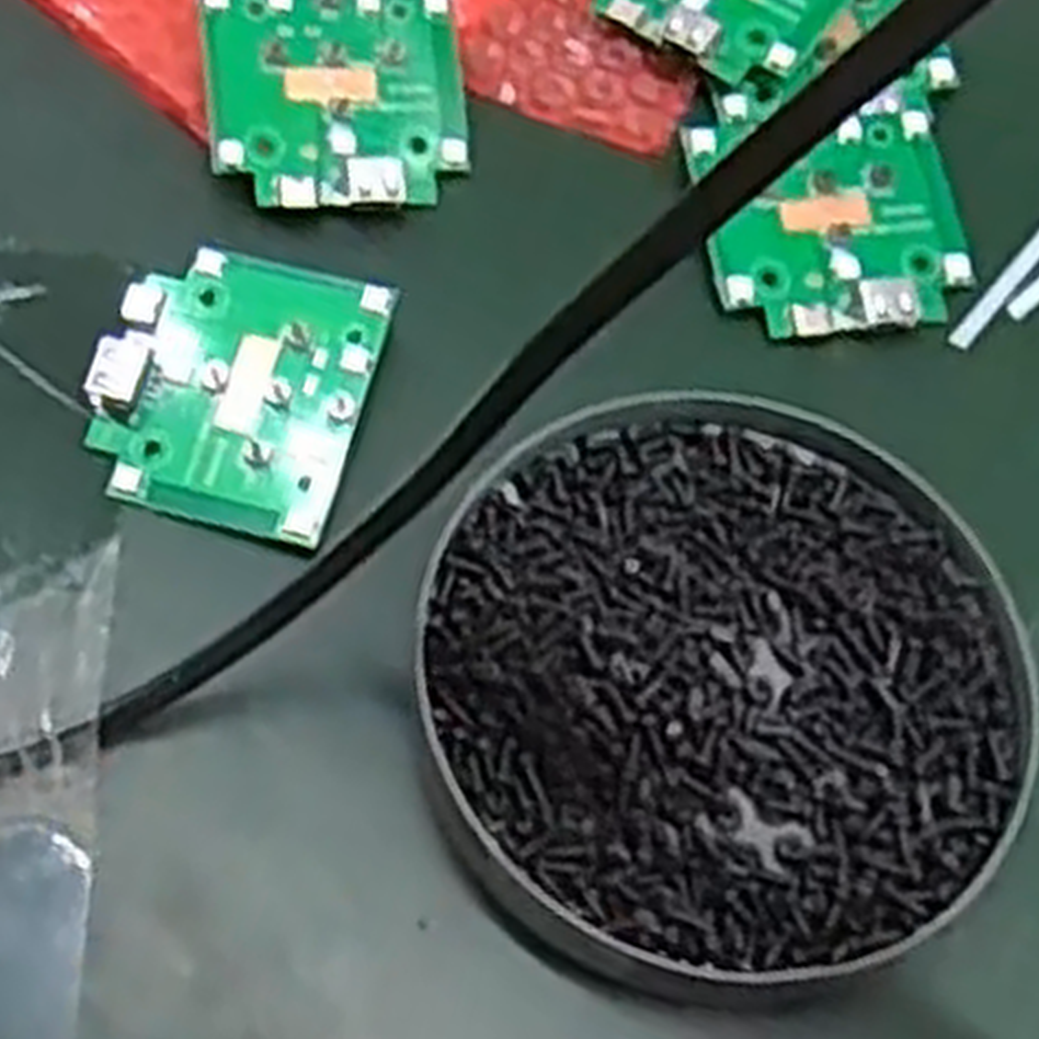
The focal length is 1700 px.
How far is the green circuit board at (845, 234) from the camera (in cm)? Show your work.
Opposite edges: (704, 248), (968, 247)
Real size ≈ 6.0 cm
Apparent size = √((968 − 704)² + (248 − 247)²) = 264 px
Depth = focal length × real size ÷ apparent size = 1700 × 6.0 ÷ 264 = 38.6 cm
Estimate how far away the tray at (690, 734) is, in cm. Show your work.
Opposite edges: (414, 699), (1036, 699)
Real size ≈ 11.8 cm
Apparent size = 1036 − 414 = 622 px
Depth = focal length × real size ÷ apparent size = 1700 × 11.8 ÷ 622 = 32.3 cm
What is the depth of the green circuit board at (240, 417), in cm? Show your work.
Opposite edges: (93, 355), (360, 423)
Real size ≈ 5.7 cm
Apparent size = √((360 − 93)² + (423 − 355)²) = 276 px
Depth = focal length × real size ÷ apparent size = 1700 × 5.7 ÷ 276 = 35.1 cm
